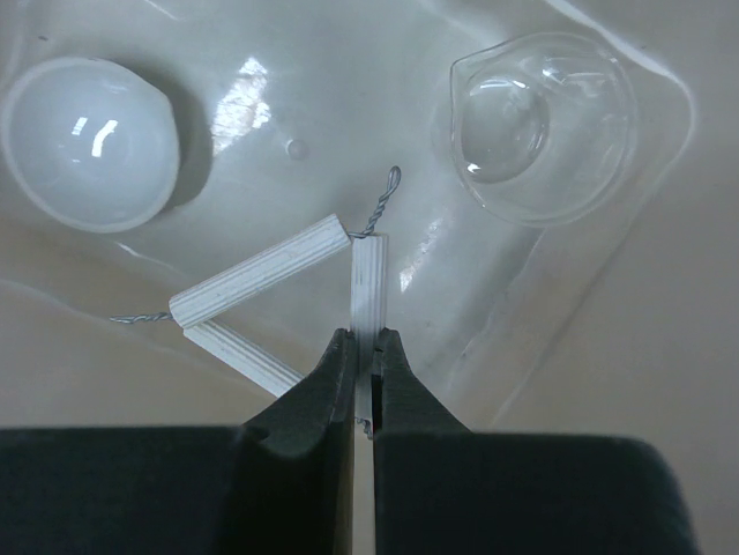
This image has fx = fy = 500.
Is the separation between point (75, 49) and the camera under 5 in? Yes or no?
No.
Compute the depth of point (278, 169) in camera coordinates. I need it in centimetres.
21.6 cm.
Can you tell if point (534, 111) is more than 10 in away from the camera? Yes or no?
No.
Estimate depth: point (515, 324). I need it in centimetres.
22.5 cm.
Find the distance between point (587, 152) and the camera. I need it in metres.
0.202 m.
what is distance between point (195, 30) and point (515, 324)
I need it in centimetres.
18.2 cm.
